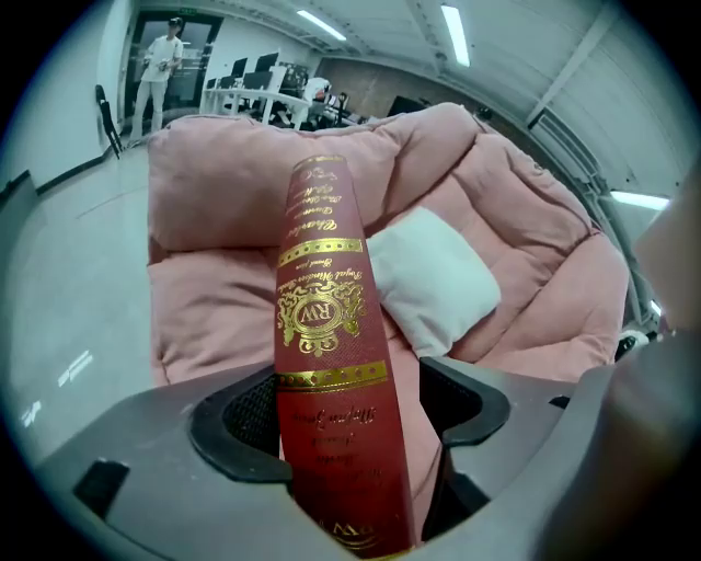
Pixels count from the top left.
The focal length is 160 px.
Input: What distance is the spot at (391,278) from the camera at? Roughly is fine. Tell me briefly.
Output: Looks like 0.24 m.
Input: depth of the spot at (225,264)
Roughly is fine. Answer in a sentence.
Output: That's 0.17 m.
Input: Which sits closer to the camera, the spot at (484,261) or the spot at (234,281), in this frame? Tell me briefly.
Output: Looks like the spot at (234,281).
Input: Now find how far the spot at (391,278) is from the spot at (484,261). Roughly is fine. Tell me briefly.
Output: Roughly 0.22 m in a straight line.
